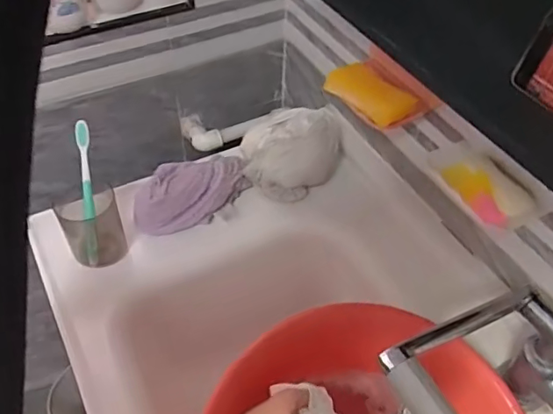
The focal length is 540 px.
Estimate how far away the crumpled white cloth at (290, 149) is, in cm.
83.0
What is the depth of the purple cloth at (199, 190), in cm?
77.3
